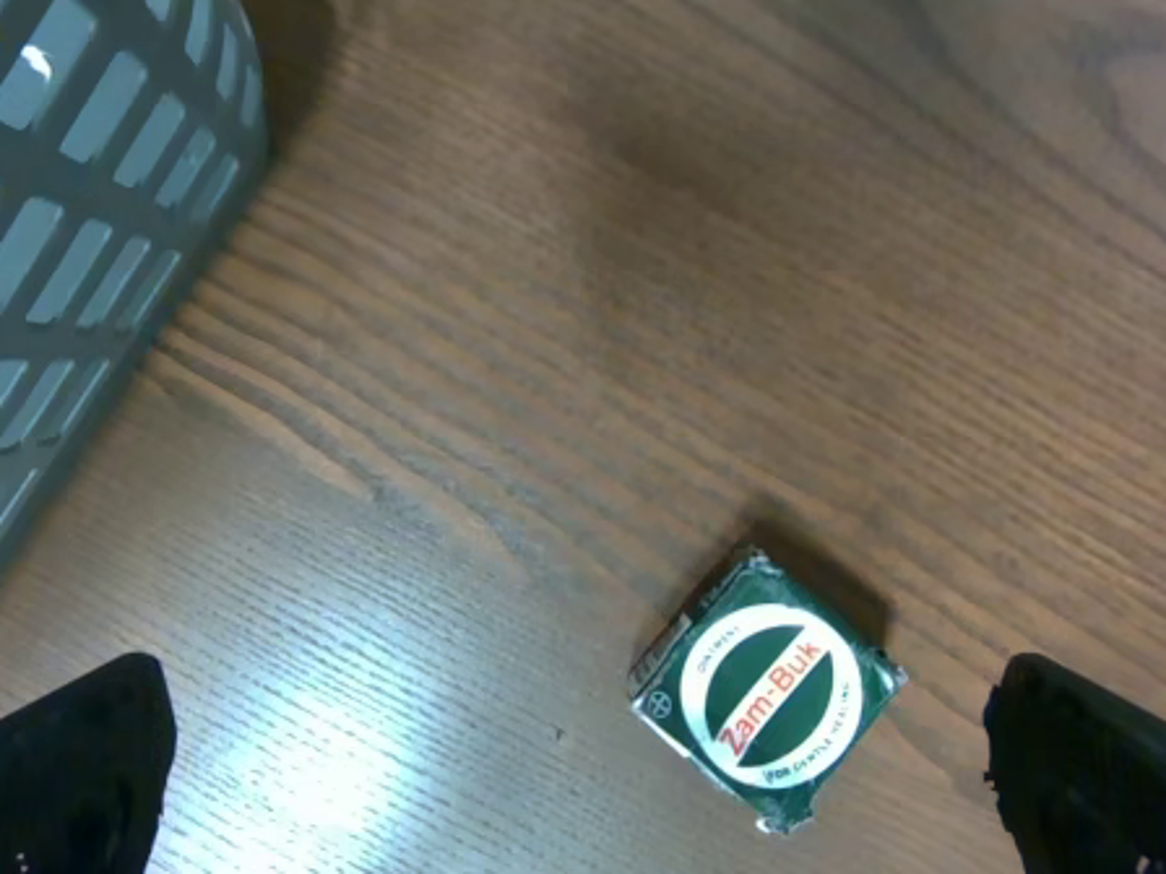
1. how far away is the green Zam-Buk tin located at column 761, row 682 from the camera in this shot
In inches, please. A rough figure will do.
Around 10 inches.
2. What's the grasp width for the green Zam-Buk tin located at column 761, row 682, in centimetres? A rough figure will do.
Around 6 centimetres.
